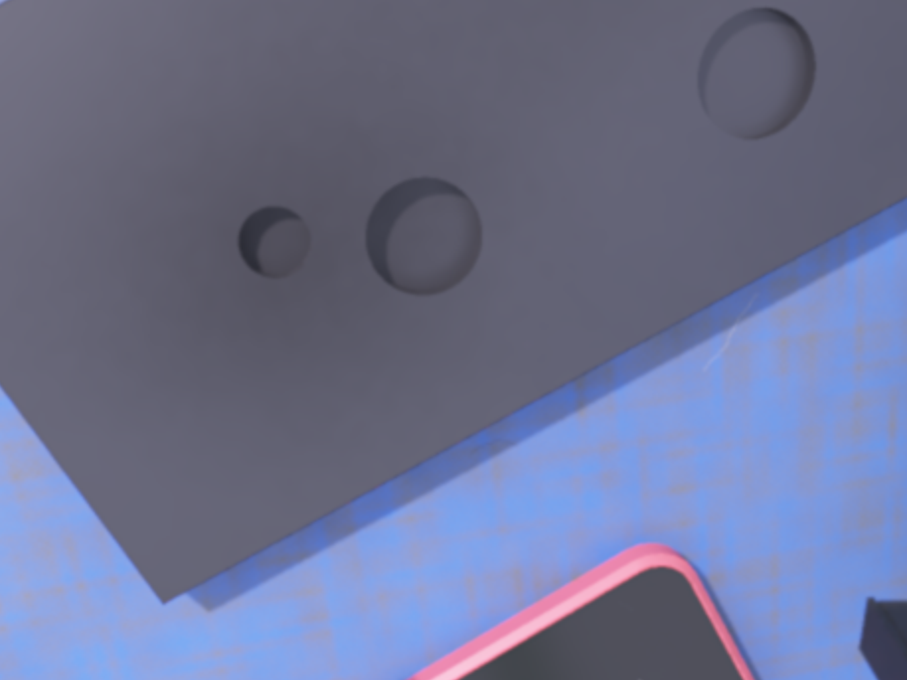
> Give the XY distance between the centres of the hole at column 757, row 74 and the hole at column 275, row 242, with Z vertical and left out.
about 3.6 inches
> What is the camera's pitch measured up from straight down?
about 18°
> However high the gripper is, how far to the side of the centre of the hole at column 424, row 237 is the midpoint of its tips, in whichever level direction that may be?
about 1.3 inches
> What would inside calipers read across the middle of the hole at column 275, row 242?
about 0.5 inches
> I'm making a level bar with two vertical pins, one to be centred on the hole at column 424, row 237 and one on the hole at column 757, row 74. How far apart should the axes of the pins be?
about 2.6 inches
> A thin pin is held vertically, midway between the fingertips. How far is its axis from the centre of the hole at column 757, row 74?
about 3.8 inches
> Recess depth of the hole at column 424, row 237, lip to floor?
about 0.2 inches
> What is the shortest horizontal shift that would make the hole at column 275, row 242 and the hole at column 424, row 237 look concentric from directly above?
about 1.0 inches
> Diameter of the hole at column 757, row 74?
about 0.9 inches
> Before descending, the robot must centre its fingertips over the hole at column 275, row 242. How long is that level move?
about 1.2 inches
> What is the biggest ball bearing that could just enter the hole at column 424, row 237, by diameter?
about 0.8 inches
